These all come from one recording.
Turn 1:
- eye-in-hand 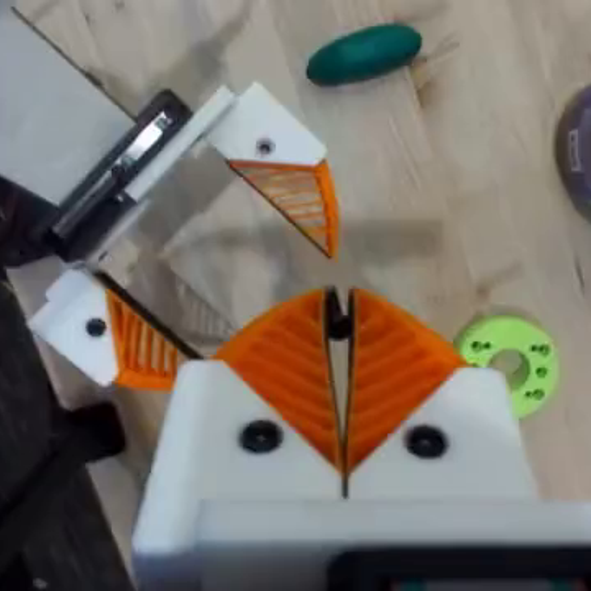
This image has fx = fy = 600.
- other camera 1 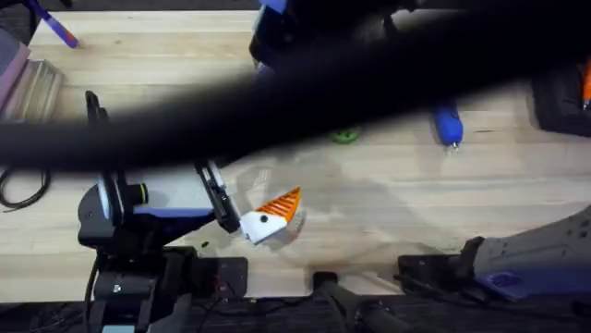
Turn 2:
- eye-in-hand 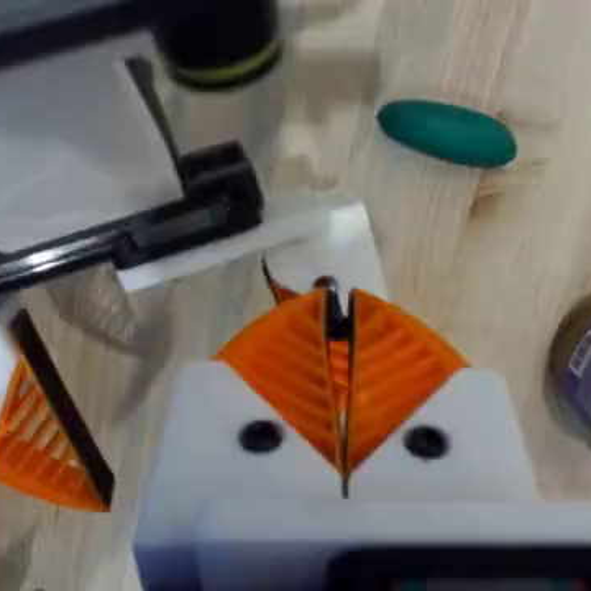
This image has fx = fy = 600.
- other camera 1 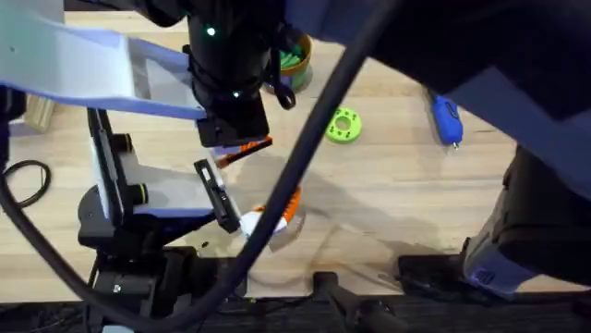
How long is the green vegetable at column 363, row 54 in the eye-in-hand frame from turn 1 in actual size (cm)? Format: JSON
{"answer_cm": 9.2}
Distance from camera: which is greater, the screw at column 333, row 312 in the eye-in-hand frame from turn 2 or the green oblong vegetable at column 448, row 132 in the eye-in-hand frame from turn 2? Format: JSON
{"answer": "green oblong vegetable"}
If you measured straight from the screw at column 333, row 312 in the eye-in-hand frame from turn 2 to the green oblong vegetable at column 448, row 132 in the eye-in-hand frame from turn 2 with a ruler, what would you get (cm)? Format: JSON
{"answer_cm": 19.7}
